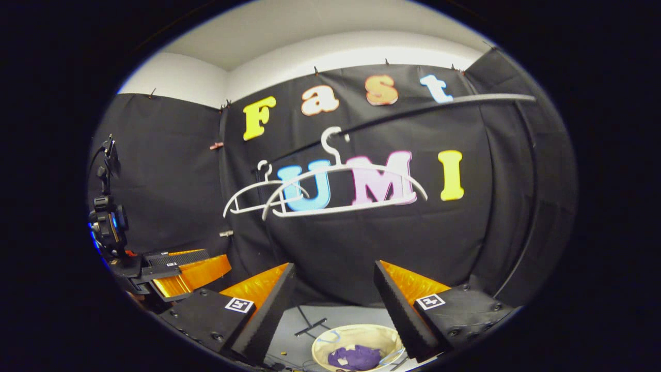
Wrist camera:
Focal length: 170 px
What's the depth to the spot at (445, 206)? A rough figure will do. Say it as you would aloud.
twenty-nine inches

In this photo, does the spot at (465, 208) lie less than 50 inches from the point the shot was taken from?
yes

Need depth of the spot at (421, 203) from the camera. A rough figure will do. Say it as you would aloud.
thirty inches

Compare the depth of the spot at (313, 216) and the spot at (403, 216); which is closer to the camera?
the spot at (403, 216)

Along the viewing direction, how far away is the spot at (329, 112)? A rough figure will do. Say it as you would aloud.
thirty-three inches

